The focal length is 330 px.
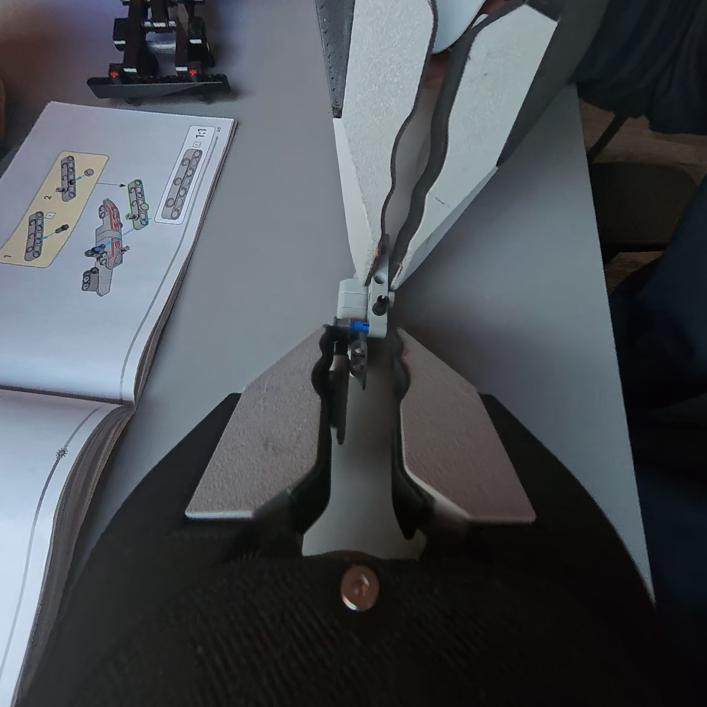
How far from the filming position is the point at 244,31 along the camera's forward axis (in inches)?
10.32

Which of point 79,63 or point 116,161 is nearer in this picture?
point 116,161

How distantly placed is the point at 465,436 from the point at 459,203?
9.5 centimetres

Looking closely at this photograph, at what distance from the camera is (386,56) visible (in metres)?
0.106

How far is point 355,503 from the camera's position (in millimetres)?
145

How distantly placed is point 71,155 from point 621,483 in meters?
0.365

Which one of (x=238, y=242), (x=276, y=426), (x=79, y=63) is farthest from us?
(x=79, y=63)

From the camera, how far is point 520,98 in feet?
0.369

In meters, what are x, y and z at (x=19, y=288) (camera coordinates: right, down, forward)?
(-0.175, -0.033, 0.178)

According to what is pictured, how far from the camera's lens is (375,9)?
10.1 centimetres

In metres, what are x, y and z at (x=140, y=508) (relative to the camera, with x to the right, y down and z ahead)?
(-0.042, 0.031, 0.065)

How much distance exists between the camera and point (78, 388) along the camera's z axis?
0.160 m

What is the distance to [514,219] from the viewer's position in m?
0.201

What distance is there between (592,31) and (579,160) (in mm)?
139

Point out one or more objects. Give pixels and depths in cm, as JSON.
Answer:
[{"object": "open instruction booklet", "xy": [80, 266], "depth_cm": 18.5}, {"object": "small lego assembly", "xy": [363, 308], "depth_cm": 15.3}, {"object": "black lego model", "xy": [160, 56], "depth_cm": 25.1}, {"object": "grey table", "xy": [269, 233], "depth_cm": 19.7}]

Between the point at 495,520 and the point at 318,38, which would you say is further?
the point at 318,38

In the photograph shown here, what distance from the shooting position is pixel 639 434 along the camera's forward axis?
177mm

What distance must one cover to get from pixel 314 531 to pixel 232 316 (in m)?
0.115
